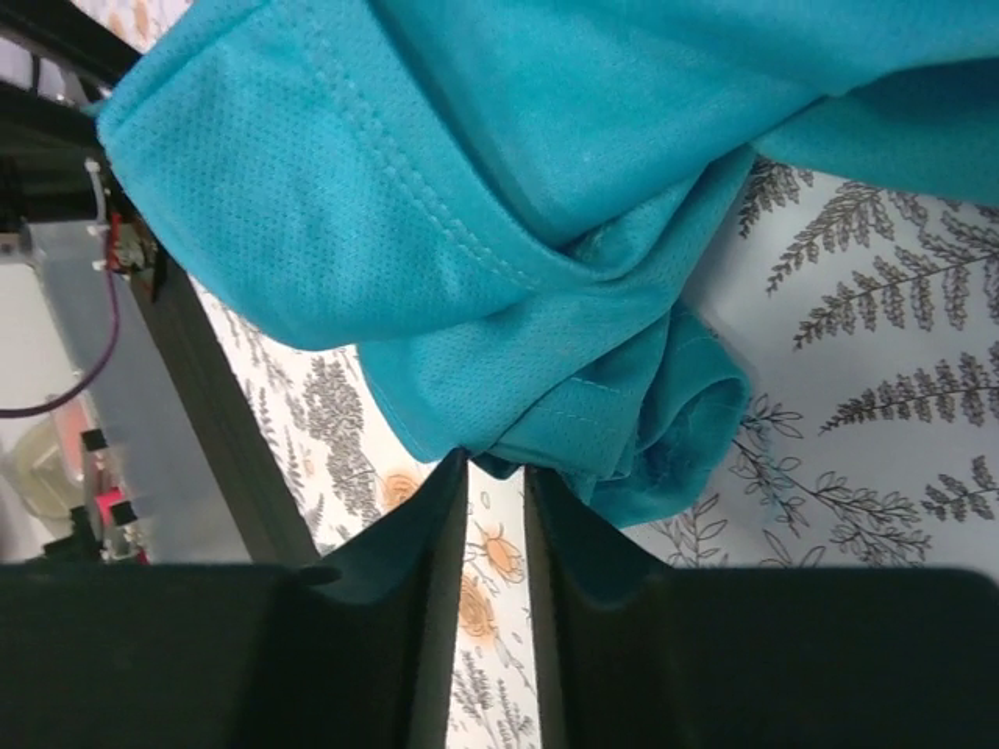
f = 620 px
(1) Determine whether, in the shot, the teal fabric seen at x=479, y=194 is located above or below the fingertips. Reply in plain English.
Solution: In the shot, the teal fabric seen at x=479, y=194 is above the fingertips.
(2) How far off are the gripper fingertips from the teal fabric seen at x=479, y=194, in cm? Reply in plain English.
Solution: approx 7 centimeters
